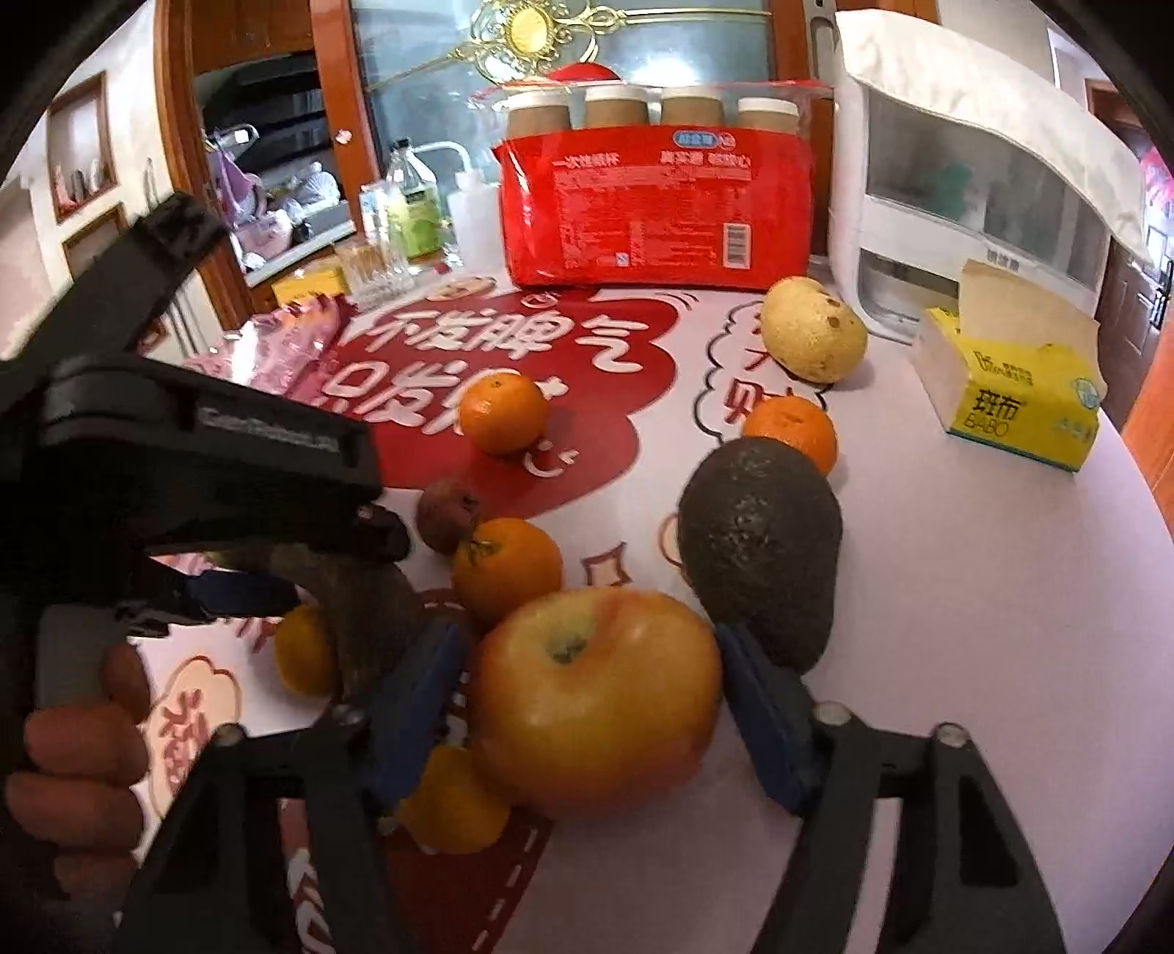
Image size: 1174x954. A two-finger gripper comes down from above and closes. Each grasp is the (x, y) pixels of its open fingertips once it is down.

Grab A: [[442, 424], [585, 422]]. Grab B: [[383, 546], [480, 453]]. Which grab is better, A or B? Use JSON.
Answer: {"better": "A", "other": "finger_hits_object"}

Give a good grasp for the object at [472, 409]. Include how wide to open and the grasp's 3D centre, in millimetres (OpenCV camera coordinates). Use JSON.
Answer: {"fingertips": [[450, 443], [565, 418]], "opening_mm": 61, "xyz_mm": [-42, -39, 227]}

